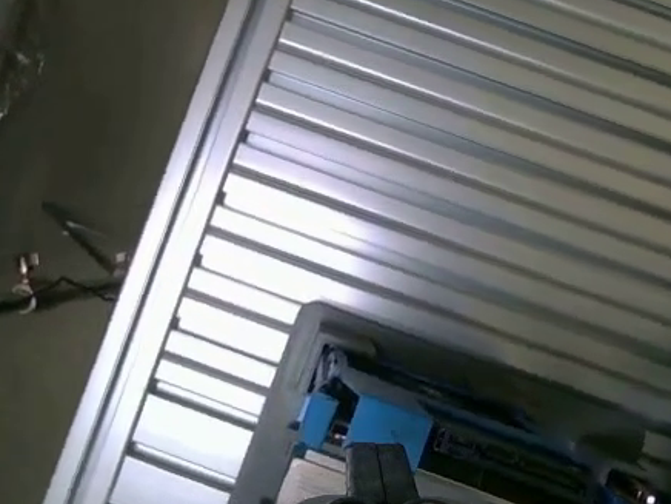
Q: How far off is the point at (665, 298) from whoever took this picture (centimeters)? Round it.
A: 36 centimeters
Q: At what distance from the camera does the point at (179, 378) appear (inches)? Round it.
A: 14 inches
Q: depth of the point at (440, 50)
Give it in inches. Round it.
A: 14 inches
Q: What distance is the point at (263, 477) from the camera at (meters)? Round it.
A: 0.35 meters
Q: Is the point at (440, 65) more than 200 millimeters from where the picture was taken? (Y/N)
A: Y
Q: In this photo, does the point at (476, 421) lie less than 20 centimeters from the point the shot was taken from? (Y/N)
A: N
